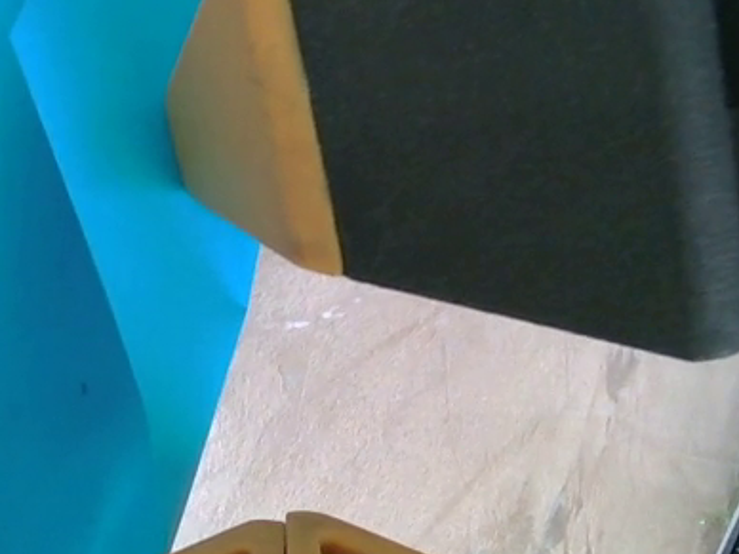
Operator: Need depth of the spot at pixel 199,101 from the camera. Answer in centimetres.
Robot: ~8.9 centimetres
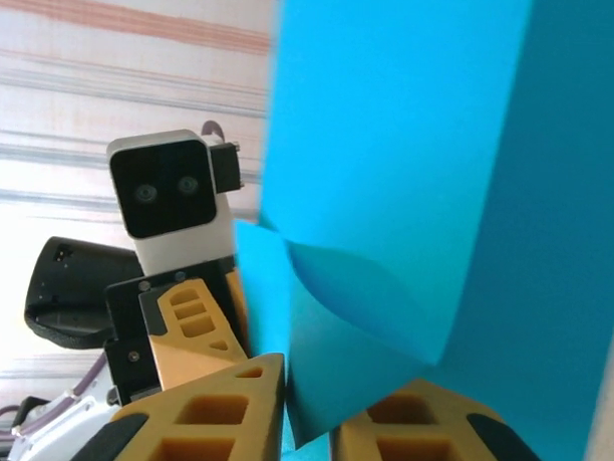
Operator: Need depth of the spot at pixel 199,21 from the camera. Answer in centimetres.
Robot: ~59.8 centimetres
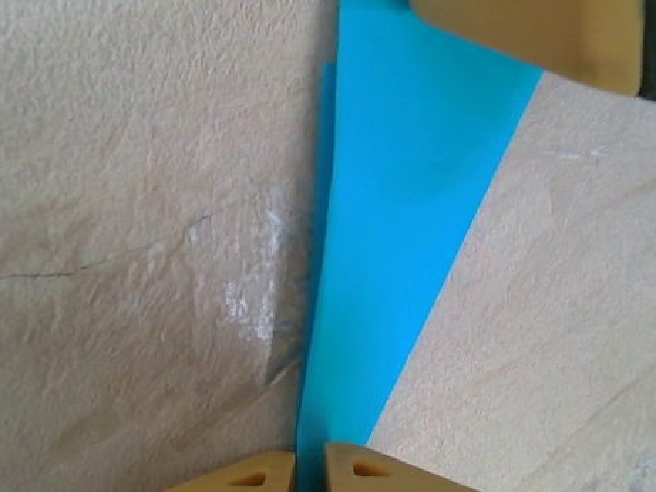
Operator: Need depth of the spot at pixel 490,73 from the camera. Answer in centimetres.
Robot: ~10.0 centimetres
